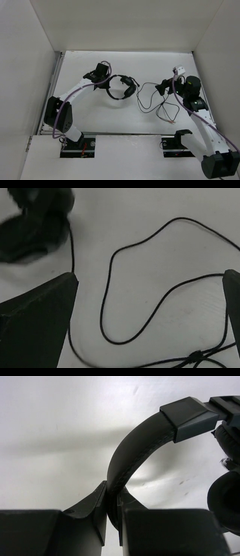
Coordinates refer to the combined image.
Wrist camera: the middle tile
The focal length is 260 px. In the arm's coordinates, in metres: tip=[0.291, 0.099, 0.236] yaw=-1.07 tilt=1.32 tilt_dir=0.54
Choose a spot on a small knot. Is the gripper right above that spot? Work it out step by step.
Small knot: pixel (196, 354)
Where the gripper would land: (179, 326)
Gap right in the image ≈ 0.021 m
Gap up in the image ≈ -0.035 m
Image right, in the arm's axes = (cos(yaw), sin(yaw)) = (cos(-1.07), sin(-1.07)) = (0.480, -0.877)
Image up, in the arm's axes = (-sin(yaw), cos(yaw)) = (0.877, 0.480)
Move = gap right × image right + gap up × image up = 0.021 × (0.480, -0.877) + (-0.035) × (0.877, 0.480) = (-0.021, -0.035) m
Target = tip + move = (0.291, 0.099) + (-0.021, -0.035) = (0.270, 0.064) m
Distance to move = √((-0.021)² + (-0.035)²) = 0.041 m
Lined up (within 0.02 m)? 0.041 ≥ 0.02, so no
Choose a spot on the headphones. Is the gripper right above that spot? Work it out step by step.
Headphones: pixel (35, 225)
Where the gripper would land: (179, 326)
Gap right in the image ≈ -0.136 m
Gap up in the image ≈ 0.086 m
Image right, in the arm's axes = (cos(yaw), sin(yaw)) = (cos(-1.07), sin(-1.07)) = (0.480, -0.877)
Image up, in the arm's axes = (-sin(yaw), cos(yaw)) = (0.877, 0.480)
Move = gap right × image right + gap up × image up = -0.136 × (0.480, -0.877) + 0.086 × (0.877, 0.480) = (0.010, 0.161) m
Target = tip + move = (0.291, 0.099) + (0.010, 0.161) = (0.301, 0.260) m
Distance to move = √(0.010² + 0.161²) = 0.161 m
Lined up (within 0.02 m)? 0.161 ≥ 0.02, so no
